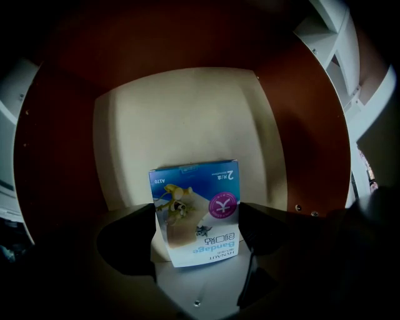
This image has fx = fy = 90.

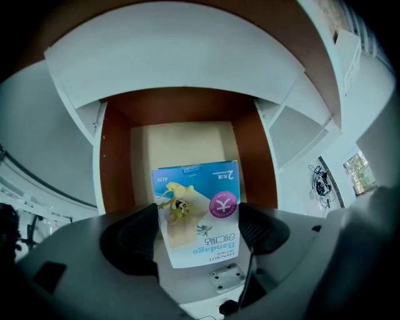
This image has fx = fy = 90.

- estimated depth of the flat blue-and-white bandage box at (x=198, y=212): 89 mm
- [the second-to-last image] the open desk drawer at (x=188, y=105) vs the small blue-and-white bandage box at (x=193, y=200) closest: the small blue-and-white bandage box
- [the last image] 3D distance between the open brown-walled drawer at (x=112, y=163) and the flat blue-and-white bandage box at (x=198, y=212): 179 mm
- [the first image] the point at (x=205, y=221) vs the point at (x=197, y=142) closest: the point at (x=205, y=221)
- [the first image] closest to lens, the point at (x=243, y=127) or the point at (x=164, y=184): the point at (x=164, y=184)
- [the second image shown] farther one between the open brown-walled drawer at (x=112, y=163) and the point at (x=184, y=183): the open brown-walled drawer at (x=112, y=163)
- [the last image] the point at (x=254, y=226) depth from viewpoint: 62 mm
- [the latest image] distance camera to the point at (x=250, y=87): 100 mm
